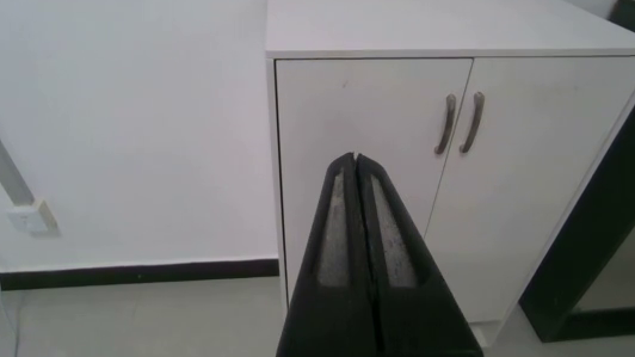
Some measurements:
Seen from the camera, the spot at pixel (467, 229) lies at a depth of 72.2 centimeters.
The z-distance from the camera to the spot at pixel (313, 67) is 48.6 centimeters.
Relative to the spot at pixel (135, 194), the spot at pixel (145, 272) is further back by 16.2 centimeters.
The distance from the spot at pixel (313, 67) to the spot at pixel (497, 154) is 33.1 centimeters.
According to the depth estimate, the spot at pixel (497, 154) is 61.4 centimeters from the camera.
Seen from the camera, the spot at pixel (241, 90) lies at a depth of 82.0 centimeters.
